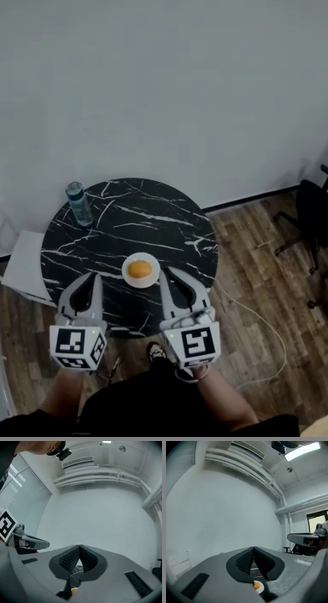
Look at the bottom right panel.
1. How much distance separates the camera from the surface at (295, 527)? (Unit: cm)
128.4 centimetres
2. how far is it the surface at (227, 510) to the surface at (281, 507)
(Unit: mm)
2026 millimetres
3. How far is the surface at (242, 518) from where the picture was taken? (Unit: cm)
98.4 centimetres
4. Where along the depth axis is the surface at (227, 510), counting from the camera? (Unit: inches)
33.9 inches
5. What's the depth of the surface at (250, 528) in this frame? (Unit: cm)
103.7 centimetres
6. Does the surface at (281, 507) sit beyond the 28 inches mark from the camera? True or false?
True
